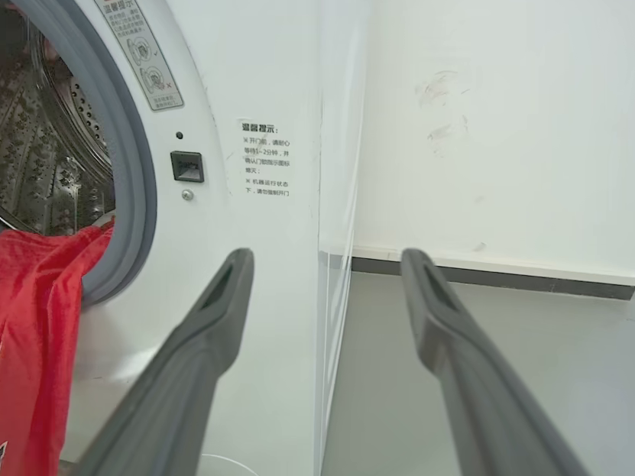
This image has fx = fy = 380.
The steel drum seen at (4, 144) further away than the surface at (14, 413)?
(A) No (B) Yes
B

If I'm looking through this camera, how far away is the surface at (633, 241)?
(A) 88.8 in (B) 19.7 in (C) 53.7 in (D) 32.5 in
D

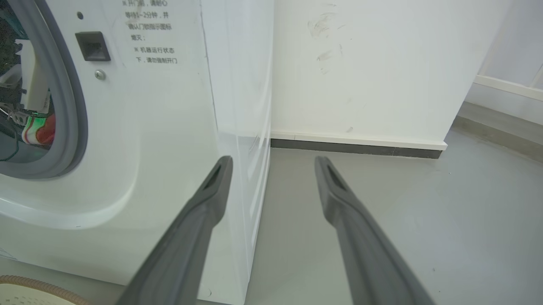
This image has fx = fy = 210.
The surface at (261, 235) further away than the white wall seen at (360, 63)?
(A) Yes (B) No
B

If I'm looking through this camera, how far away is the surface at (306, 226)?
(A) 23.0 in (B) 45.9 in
A

